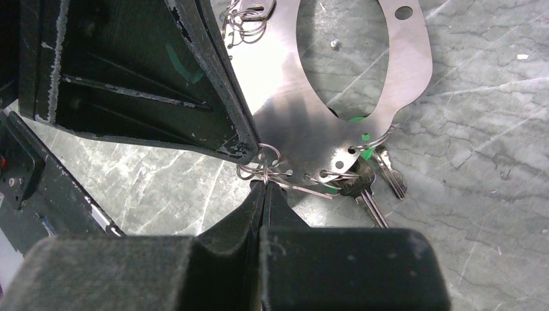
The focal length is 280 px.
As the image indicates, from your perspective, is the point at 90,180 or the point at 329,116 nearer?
the point at 329,116

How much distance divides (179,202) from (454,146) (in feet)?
0.657

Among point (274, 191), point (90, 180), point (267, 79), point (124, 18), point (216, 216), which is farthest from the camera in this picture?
point (90, 180)

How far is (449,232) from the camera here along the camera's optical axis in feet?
0.487

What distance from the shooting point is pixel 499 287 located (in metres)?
0.138

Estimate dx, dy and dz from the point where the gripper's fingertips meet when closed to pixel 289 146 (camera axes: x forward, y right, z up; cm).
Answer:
(0.9, 1.1, 2.3)

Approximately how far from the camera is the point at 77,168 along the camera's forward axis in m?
0.299

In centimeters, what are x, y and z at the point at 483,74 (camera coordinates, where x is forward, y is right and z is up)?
(14.7, 10.8, 4.2)

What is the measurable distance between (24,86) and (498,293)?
21.3 cm

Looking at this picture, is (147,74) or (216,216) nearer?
(147,74)

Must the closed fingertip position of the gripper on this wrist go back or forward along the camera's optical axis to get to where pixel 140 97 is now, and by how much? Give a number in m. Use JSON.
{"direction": "back", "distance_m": 0.043}

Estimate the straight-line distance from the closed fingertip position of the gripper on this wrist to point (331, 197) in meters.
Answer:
0.043

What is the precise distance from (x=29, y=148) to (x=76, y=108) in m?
0.326

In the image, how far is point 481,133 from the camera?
14.6cm

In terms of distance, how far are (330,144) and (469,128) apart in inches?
2.91

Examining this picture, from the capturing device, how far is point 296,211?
187 mm

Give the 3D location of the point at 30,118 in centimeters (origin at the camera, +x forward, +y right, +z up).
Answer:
(9.2, -8.2, 1.2)

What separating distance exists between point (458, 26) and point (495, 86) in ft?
0.127

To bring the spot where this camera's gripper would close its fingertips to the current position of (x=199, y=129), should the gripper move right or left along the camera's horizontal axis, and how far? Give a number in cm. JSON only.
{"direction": "left", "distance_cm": 2.9}

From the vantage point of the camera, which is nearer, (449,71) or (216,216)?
(449,71)

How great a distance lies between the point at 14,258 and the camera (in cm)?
33.3

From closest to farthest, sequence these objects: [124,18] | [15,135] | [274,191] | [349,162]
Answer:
1. [124,18]
2. [274,191]
3. [349,162]
4. [15,135]

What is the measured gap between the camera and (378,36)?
0.563 feet

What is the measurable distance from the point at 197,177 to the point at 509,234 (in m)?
0.201

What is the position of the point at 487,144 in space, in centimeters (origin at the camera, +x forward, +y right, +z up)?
(14.4, 10.8, 0.5)

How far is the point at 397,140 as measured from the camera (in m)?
0.163

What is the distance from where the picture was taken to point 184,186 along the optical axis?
23.1cm
